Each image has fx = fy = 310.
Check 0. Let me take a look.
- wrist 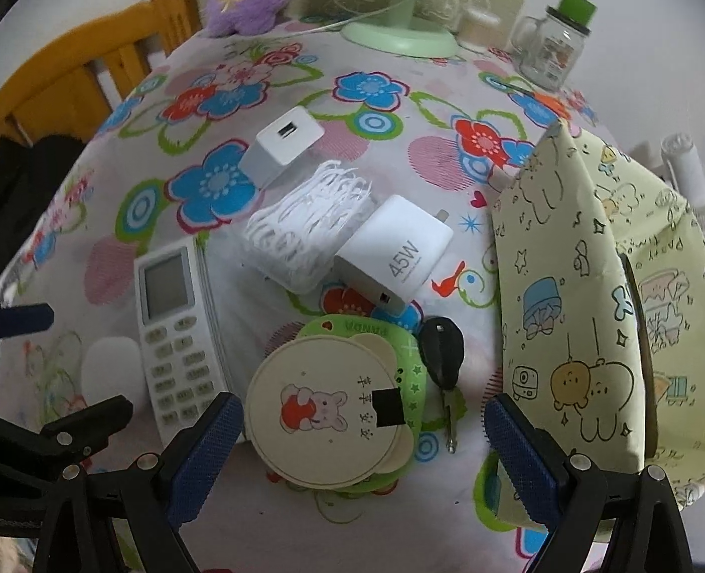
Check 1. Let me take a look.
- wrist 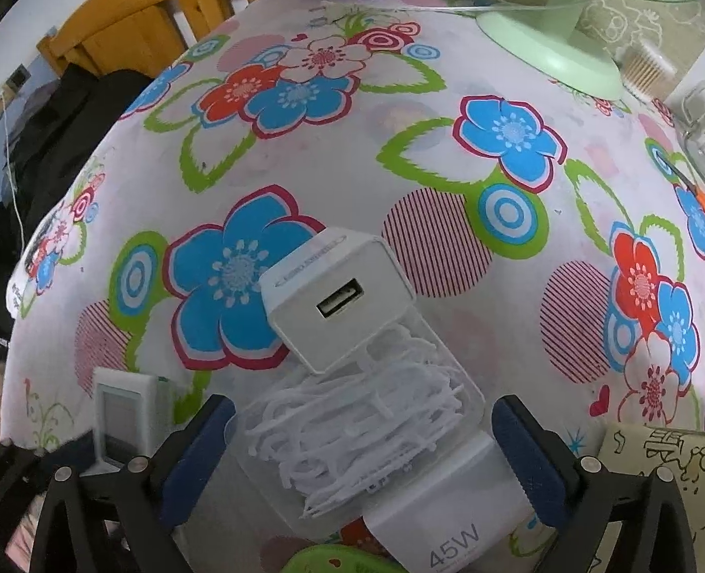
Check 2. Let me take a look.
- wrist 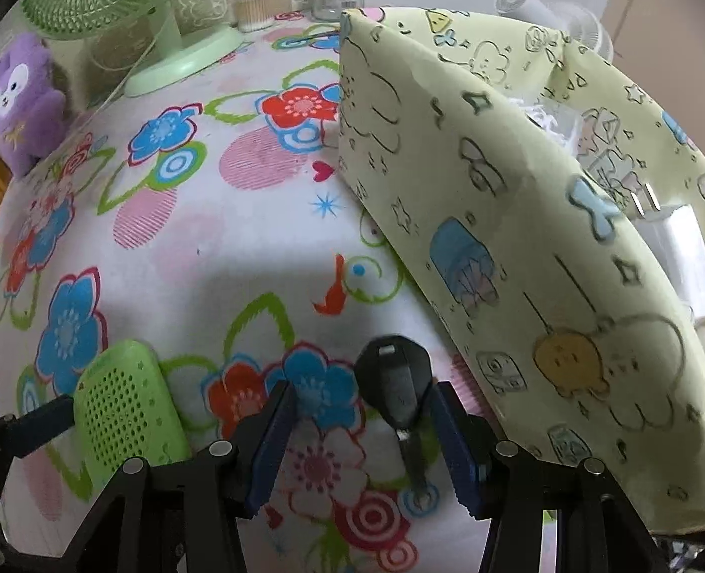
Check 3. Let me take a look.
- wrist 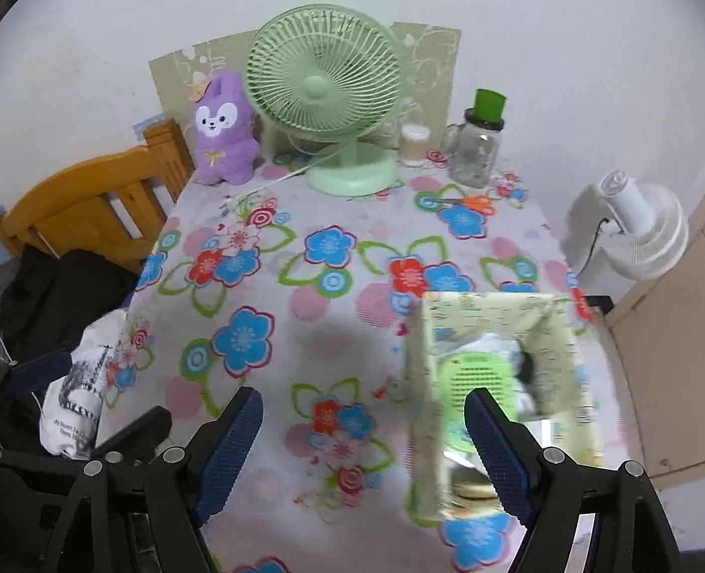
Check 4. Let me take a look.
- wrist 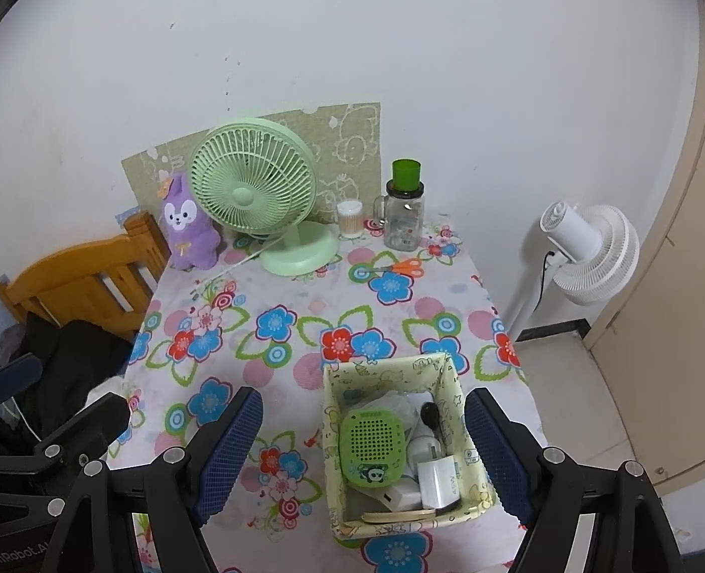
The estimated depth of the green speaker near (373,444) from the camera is 31 cm.
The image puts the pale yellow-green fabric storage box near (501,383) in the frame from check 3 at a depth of 25 cm.
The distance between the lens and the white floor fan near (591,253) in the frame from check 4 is 60 cm.
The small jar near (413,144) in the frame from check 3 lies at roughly 54 cm from the camera.
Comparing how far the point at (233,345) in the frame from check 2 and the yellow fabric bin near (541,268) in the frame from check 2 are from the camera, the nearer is the yellow fabric bin near (541,268) in the frame from check 2.
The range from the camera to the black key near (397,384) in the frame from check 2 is 12 cm.
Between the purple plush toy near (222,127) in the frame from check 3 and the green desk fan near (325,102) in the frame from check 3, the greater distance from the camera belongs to the purple plush toy.
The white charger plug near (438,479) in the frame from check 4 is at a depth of 27 cm.
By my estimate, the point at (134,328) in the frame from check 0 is 16 cm from the camera.
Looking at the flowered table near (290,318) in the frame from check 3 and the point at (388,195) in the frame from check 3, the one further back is the point at (388,195) in the frame from check 3.
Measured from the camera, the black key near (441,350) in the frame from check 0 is 16 cm away.
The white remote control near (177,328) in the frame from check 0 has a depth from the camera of 14 cm.
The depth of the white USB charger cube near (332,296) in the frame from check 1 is 8 cm.
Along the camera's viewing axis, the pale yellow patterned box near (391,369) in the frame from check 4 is 36 cm out.
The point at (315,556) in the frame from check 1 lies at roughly 9 cm from the camera.
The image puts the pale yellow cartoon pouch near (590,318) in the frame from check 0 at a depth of 9 cm.
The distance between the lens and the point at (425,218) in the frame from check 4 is 73 cm.
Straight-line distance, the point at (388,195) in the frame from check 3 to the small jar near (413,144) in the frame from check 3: 13 cm.
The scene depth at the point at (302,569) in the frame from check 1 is 9 cm.
